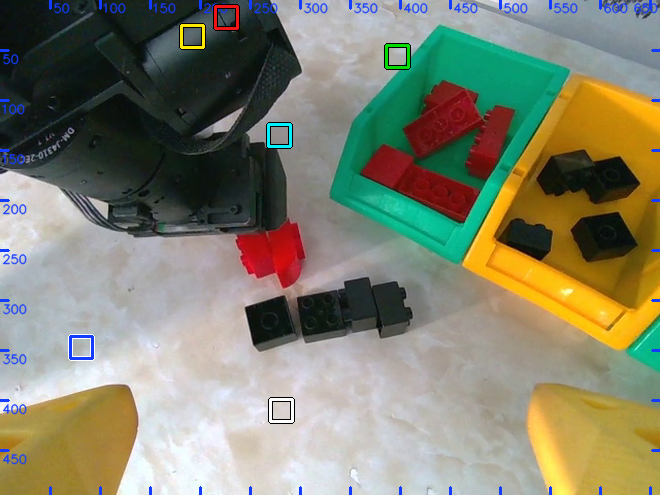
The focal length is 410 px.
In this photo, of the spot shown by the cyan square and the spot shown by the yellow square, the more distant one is the spot shown by the cyan square.
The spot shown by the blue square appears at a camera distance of 32 cm.
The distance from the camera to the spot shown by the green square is 46 cm.
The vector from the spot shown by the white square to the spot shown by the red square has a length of 25 cm.
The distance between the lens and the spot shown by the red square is 14 cm.
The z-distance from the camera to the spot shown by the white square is 29 cm.
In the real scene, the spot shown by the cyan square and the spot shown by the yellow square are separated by 27 cm, point to point.
